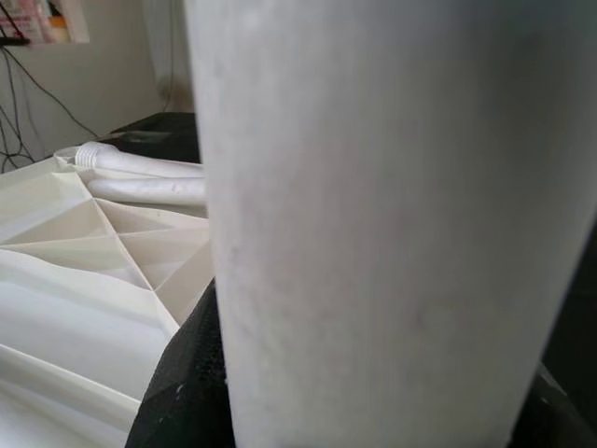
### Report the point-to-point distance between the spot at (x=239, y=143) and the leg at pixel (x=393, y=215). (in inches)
~0.9 inches

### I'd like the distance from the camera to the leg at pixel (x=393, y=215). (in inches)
~1.8 inches

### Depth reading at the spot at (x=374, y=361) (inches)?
~2.2 inches

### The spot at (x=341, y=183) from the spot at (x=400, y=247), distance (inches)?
~0.4 inches

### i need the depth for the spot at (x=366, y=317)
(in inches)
~2.1 inches

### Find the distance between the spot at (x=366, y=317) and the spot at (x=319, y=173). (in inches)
~0.8 inches

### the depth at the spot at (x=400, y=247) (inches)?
~1.9 inches

